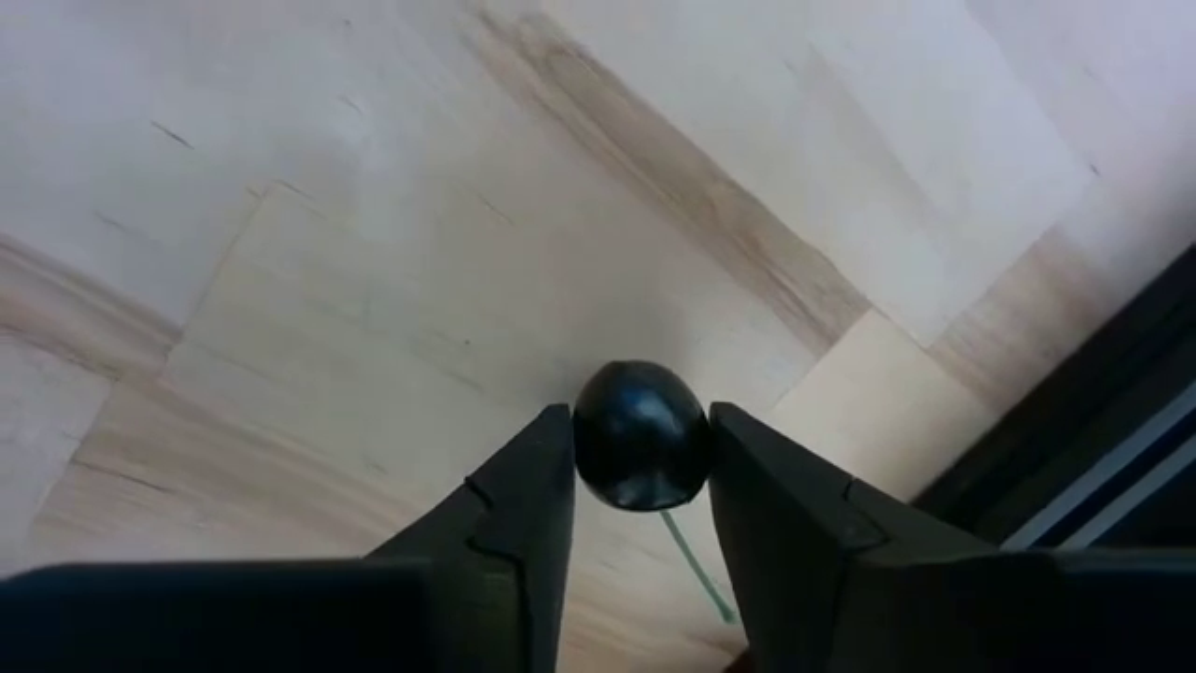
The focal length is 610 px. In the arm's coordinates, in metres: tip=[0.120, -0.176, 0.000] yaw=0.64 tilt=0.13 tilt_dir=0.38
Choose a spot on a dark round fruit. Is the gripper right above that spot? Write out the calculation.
Dark round fruit: pixel (638, 434)
Going straight down, the gripper lands at: (654, 438)
Error right in the picture ≈ -0.005 m
Error up in the picture ≈ 0.005 m
Picture right, in the arm's axes = (cos(yaw), sin(yaw)) = (cos(0.64), sin(0.64)) = (0.802, 0.597)
Picture up, in the arm's axes = (-sin(yaw), cos(yaw)) = (-0.597, 0.802)
Move = error right · picture right + error up · picture up = -0.005 · (0.802, 0.597) + 0.005 · (-0.597, 0.802) = (-0.007, 0.001) m
New position = tip + move = (0.120, -0.176) + (-0.007, 0.001) = (0.113, -0.175) m
Distance to move = √((-0.007)² + 0.001²) = 0.007 m
Lined up (within 0.02 m)? 0.007 < 0.02, so yes
